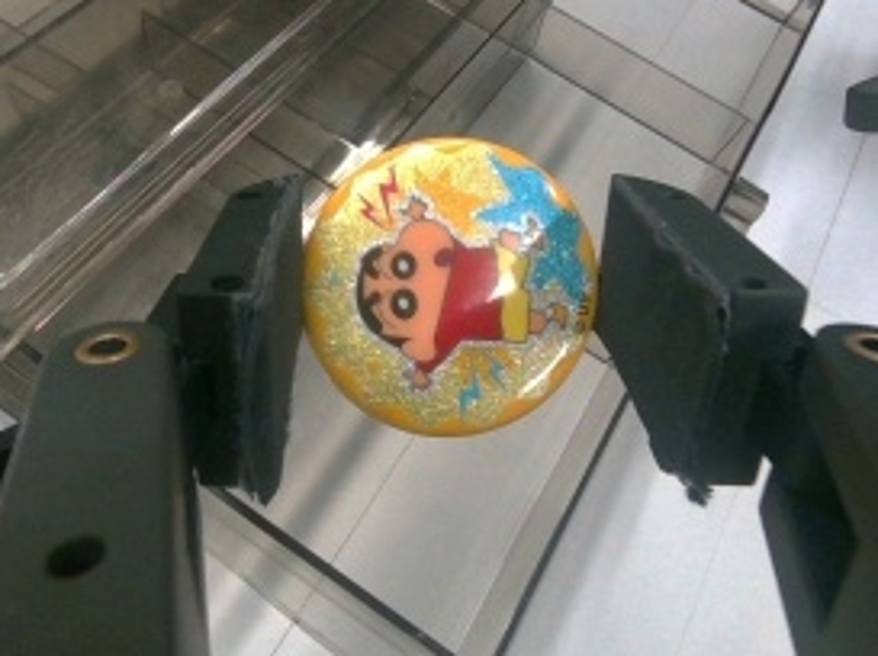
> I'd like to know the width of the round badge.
0.042 meters
